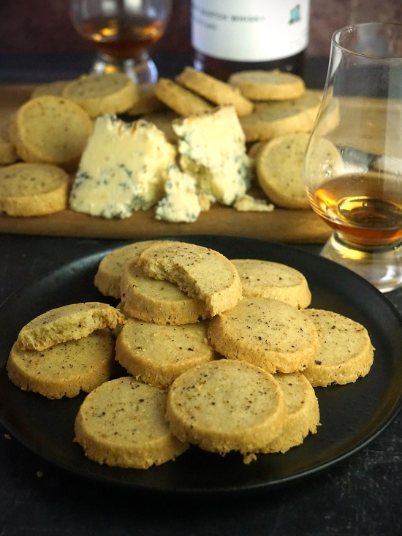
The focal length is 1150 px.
[request] Not the length, the width: how wide is the blue cheese wedge located at (121, 168)?
(A) 0.114 m (B) 0.060 m
[reply] (B) 0.060 m
[request] How long is the blue cheese crumb located at (178, 198) at its longest point?
(A) 0.015 m (B) 0.008 m (C) 0.004 m (D) 0.030 m
[reply] (D) 0.030 m
[request] I want to know how far the stack of shortbread biscuits located at (191, 357) is from the glass base located at (128, 66).
(A) 0.202 m (B) 0.352 m
[reply] (B) 0.352 m
[request] Sanity check: how long is the stack of shortbread biscuits located at (191, 357) really?
(A) 0.220 m (B) 0.153 m
[reply] (B) 0.153 m
[request] Does the shortbread biscuit located at (226, 407) fit in 0.03 m of space side to side?
(A) Yes (B) No
[reply] (B) No
[request] Along whichever side is longest, how long is the glass base located at (128, 66)?
(A) 0.020 m (B) 0.009 m (C) 0.004 m (D) 0.044 m
[reply] (D) 0.044 m
[request] the blue cheese crumb located at (178, 198) or the stack of shortbread biscuits located at (191, 357) nearer to camera
(A) the stack of shortbread biscuits (B) the blue cheese crumb
[reply] (A) the stack of shortbread biscuits
[request] distance from the shortbread biscuit located at (226, 407) to the blue cheese wedge located at (121, 168)?
(A) 0.113 m (B) 0.207 m
[reply] (B) 0.207 m
